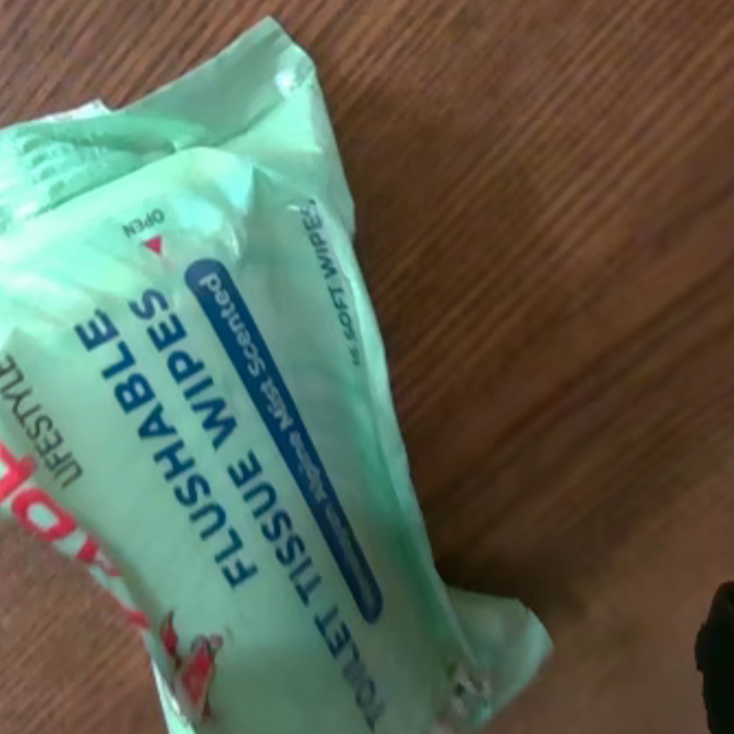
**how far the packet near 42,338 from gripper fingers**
~54 millimetres

